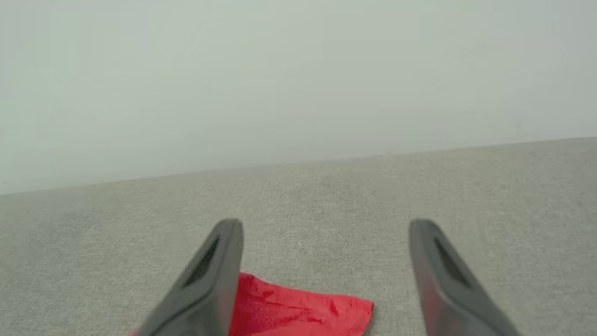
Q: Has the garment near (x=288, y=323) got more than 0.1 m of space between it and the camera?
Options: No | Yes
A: Yes
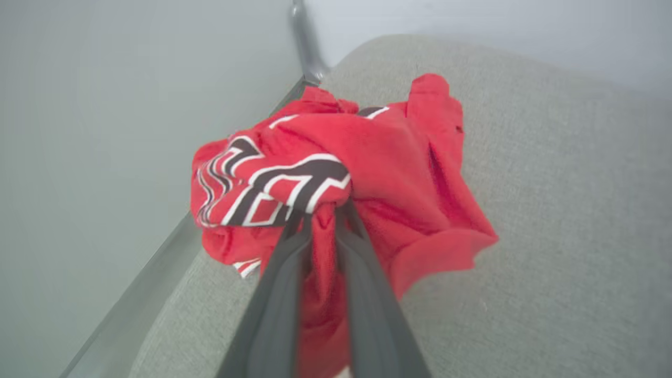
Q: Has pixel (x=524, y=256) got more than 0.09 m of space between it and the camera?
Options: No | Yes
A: Yes
